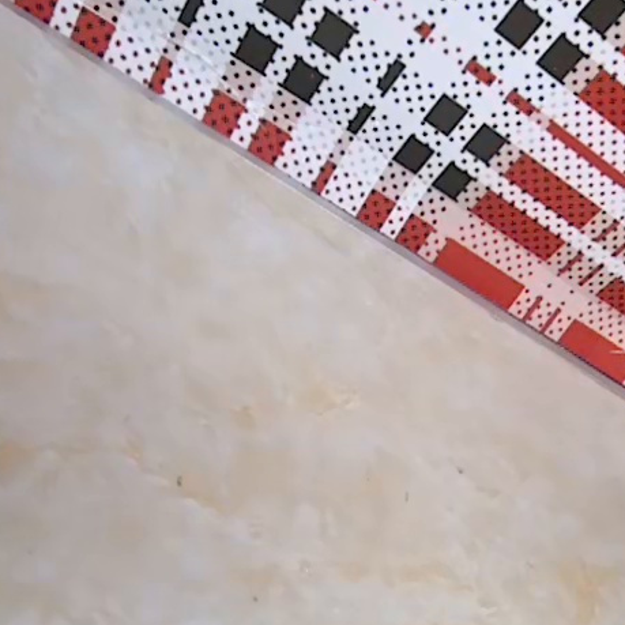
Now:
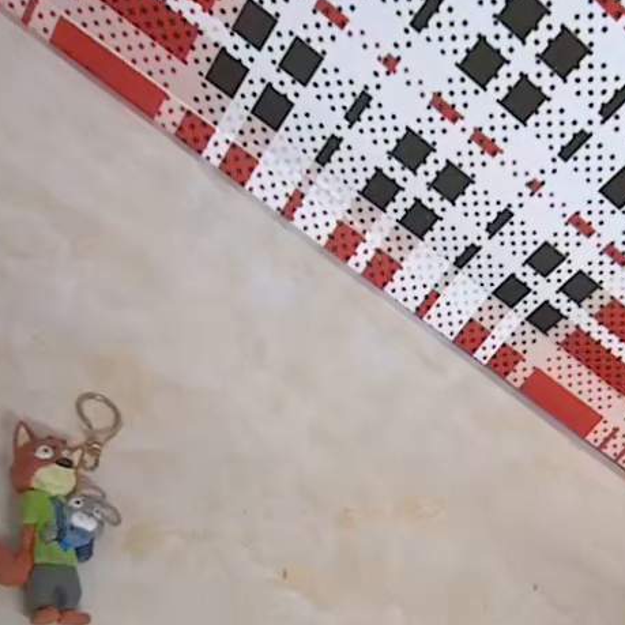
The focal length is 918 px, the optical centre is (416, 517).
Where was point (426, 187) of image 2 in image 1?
[306, 41]
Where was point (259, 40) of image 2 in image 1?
out of view
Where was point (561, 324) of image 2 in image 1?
[470, 187]
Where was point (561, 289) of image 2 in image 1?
[466, 147]
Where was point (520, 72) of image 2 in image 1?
out of view
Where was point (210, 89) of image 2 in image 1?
out of view
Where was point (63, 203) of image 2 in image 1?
out of view
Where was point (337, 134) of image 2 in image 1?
out of view
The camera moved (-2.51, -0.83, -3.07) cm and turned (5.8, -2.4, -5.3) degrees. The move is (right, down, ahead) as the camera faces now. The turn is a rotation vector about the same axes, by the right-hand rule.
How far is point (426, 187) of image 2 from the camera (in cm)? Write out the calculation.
Match in image 1: (306, 41)
Lens distortion: small, but non-square pixels can throw off triangulation
Depth by eye ≈ 57.7 cm
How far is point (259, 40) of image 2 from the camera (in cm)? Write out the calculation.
Match in image 1: out of view, so can't triangulate
Depth by eye ≈ 52.3 cm
